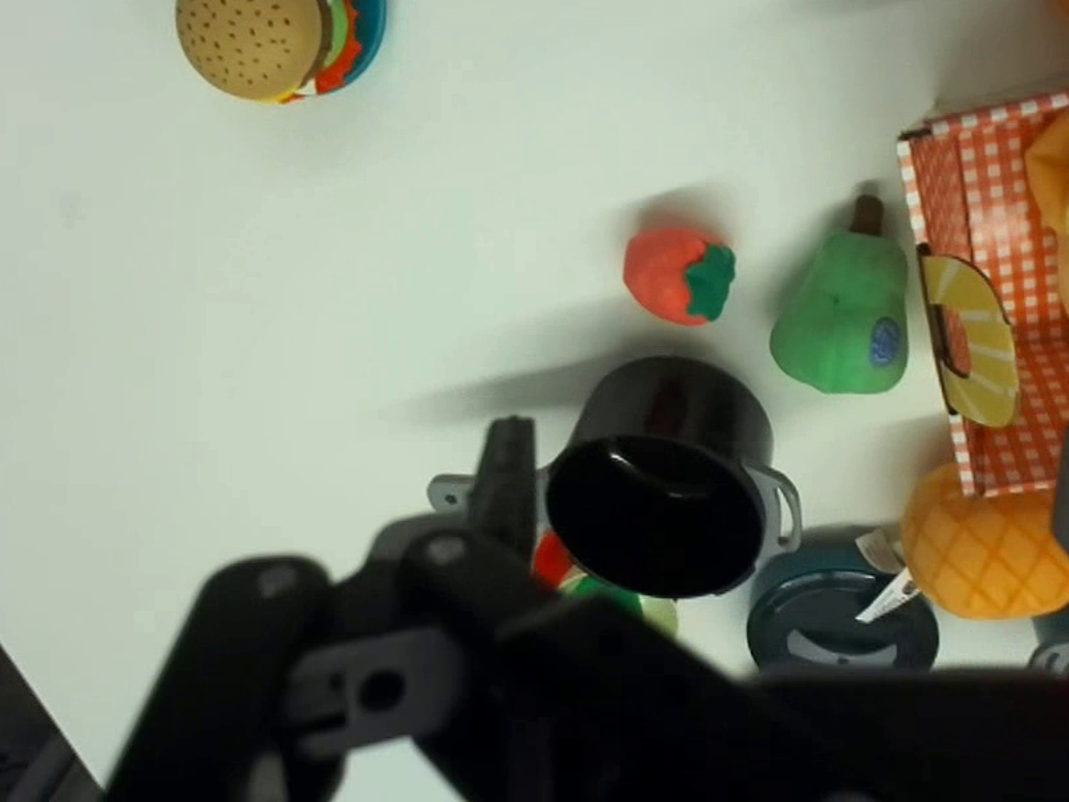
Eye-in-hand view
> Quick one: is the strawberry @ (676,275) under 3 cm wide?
Nope.
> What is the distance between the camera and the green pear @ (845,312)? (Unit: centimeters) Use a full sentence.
The camera is separated from the green pear @ (845,312) by 46.6 cm.
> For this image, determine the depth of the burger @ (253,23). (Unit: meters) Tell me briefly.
The burger @ (253,23) appears at a camera distance of 0.430 m.
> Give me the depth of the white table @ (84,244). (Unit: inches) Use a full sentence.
Along the camera's viewing axis, the white table @ (84,244) is 23.0 in out.
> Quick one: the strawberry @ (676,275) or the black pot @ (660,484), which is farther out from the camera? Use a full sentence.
Of the black pot @ (660,484) and the strawberry @ (676,275), the one sitting further away is the black pot.
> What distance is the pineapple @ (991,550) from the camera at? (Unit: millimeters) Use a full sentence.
Seen from the camera, the pineapple @ (991,550) lies at a depth of 494 mm.
